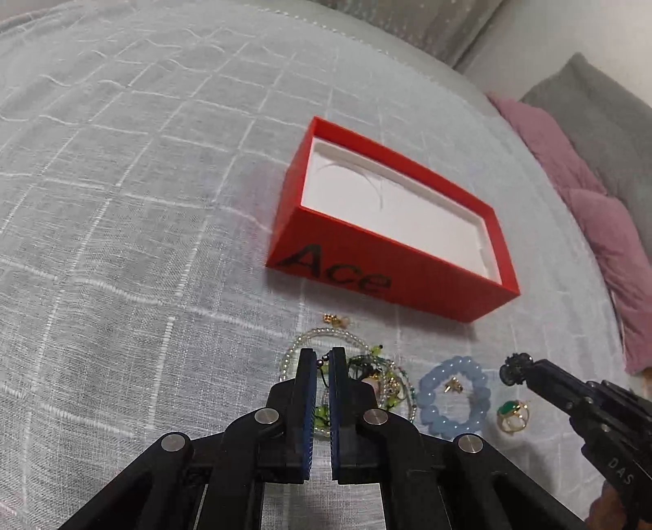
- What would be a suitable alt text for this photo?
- A robot gripper reaches toward jewellery lying beside a red box on a grey bedspread.
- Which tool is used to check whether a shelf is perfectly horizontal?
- A spirit level
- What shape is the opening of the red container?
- Rectangular
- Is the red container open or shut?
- It is open, with its white inside showing.
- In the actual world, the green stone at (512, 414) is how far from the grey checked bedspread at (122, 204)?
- 31.4 centimetres
